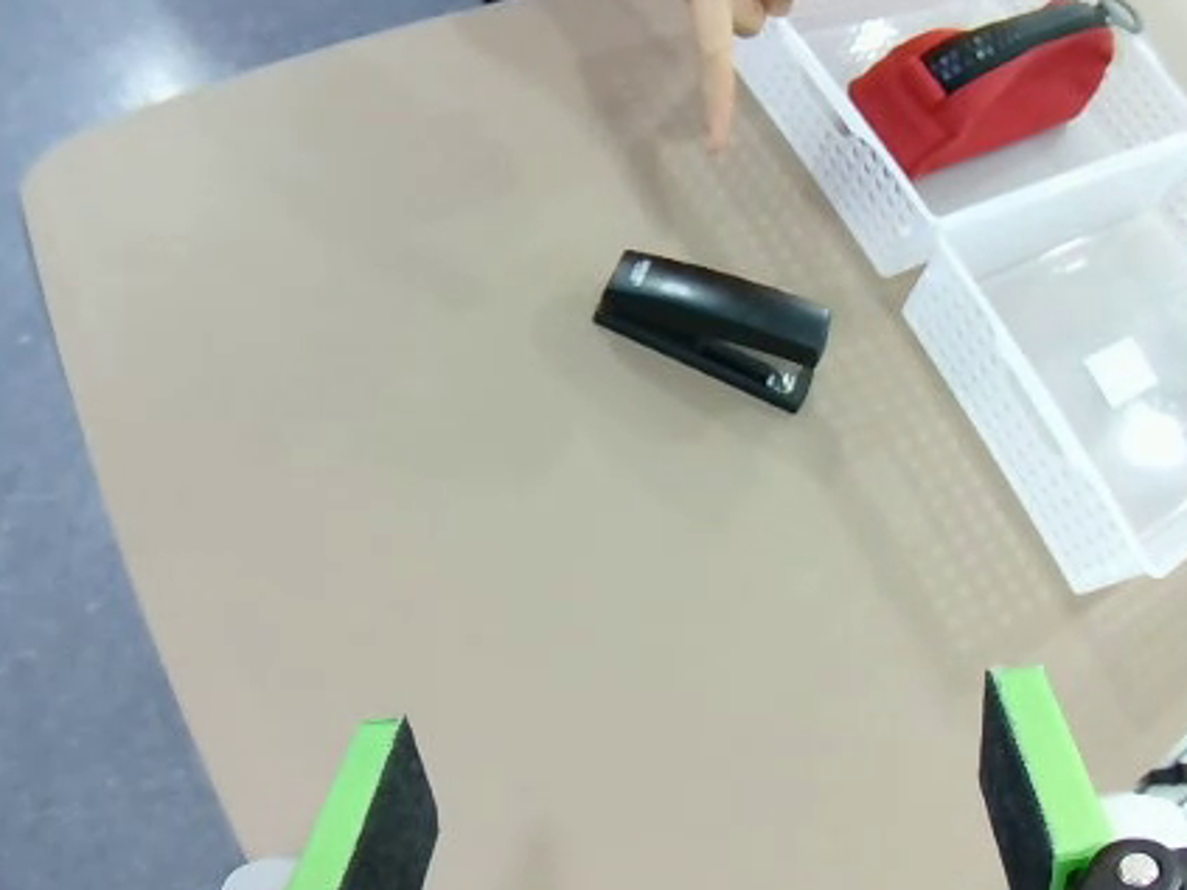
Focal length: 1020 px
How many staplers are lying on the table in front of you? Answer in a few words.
Just one
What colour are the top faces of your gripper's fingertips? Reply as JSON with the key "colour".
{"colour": "green"}
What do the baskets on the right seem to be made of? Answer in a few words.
Plastic
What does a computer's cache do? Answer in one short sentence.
It keeps recently or often used data close at hand so it can be fetched faster.
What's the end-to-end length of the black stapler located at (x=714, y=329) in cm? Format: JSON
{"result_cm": 11}
